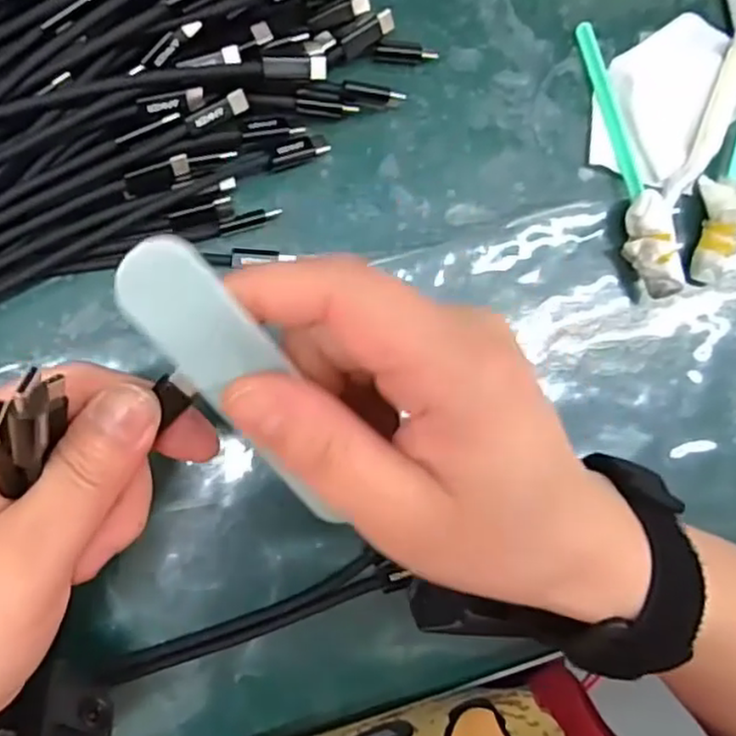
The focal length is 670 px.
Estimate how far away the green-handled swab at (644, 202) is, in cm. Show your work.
Opposite edges: (590, 24), (650, 296)
True size ≈ 11.7 cm
Size in pixels = √((650 − 590)² + (296 − 24)²) = 279 px
Depth = focal length × true size ÷ size in pixels = 670 × 11.7 ÷ 279 = 28.1 cm
